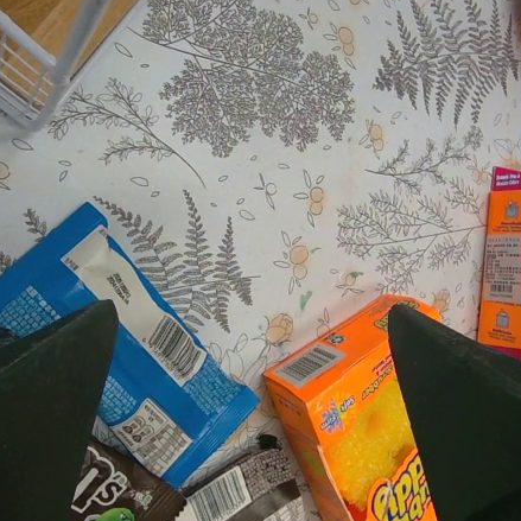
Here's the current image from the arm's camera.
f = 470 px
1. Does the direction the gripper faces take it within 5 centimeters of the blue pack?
No.
